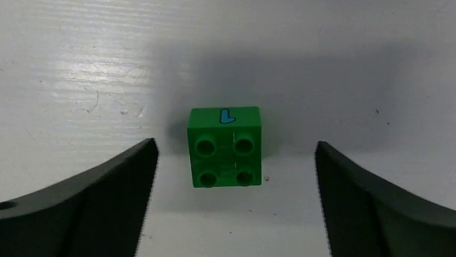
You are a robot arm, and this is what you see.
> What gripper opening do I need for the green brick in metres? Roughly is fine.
0.03 metres
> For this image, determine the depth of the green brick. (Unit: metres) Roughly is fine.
0.14 metres
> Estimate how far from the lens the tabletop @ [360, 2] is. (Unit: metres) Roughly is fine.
0.14 metres
